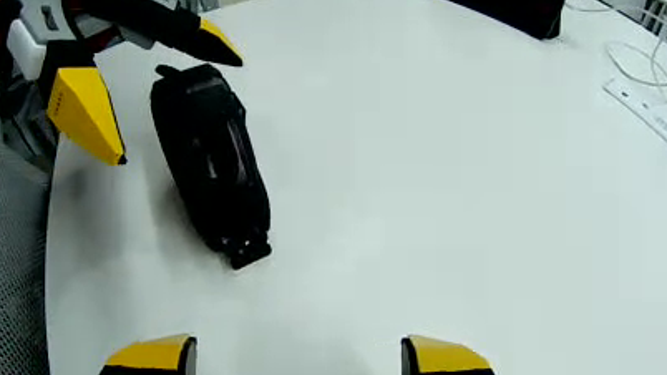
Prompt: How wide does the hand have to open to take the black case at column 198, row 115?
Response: 4.3 cm.

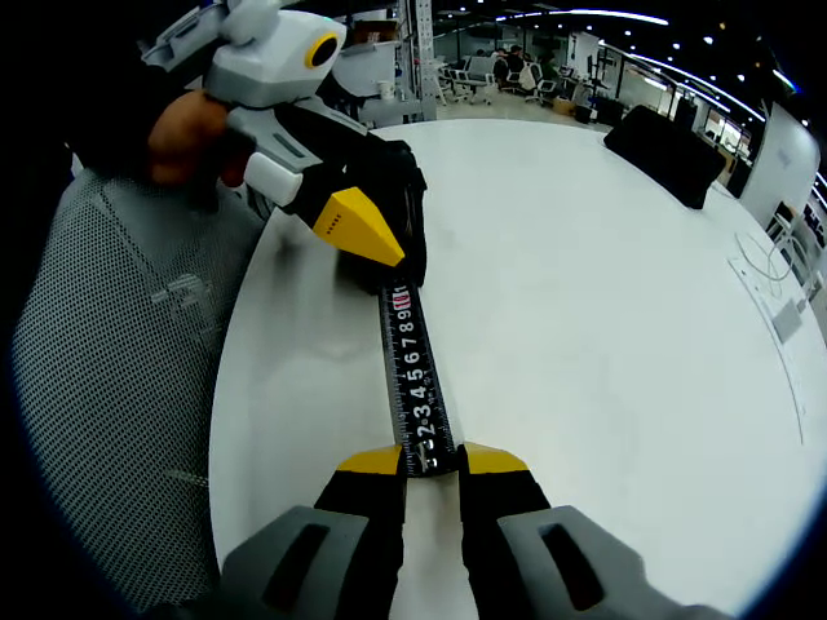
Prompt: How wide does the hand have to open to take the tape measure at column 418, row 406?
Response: 2.5 cm.

